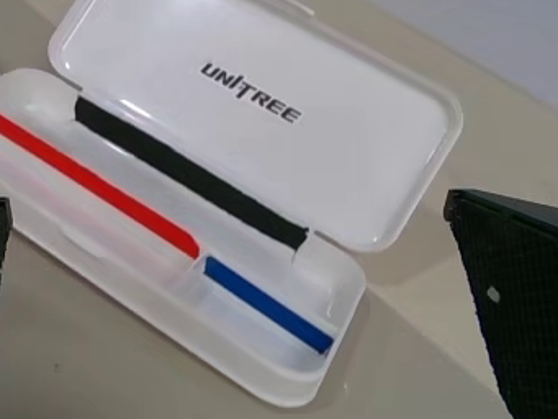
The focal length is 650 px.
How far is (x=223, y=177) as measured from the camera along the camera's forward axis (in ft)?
1.004

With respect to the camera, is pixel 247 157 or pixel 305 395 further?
pixel 247 157

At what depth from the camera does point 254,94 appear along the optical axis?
0.317 metres

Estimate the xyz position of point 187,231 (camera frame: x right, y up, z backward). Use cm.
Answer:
(-3.8, -0.9, -26.7)

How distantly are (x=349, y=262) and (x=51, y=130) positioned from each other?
15.5 cm

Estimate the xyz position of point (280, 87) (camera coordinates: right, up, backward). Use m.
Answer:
(0.000, 0.060, -0.317)

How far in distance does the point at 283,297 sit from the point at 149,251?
5.8cm

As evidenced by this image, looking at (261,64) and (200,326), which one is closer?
(200,326)

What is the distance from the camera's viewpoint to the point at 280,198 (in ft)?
1.017

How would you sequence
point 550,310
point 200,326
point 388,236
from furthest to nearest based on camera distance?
point 388,236
point 200,326
point 550,310

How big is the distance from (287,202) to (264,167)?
0.020m

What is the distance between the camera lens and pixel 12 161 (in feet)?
0.892

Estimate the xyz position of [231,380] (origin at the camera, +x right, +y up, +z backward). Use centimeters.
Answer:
(-1.7, -6.1, -23.4)

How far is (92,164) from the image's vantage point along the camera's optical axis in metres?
0.296

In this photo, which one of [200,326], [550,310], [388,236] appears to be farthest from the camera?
[388,236]

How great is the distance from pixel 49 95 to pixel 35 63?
0.200 feet

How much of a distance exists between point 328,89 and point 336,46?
0.83 inches

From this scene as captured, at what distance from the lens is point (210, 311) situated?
9.75 inches

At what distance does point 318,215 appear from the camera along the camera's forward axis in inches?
12.18

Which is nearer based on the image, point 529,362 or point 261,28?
point 529,362

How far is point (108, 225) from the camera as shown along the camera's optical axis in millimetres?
266

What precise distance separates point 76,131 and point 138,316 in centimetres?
11.5

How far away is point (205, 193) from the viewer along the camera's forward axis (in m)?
0.307
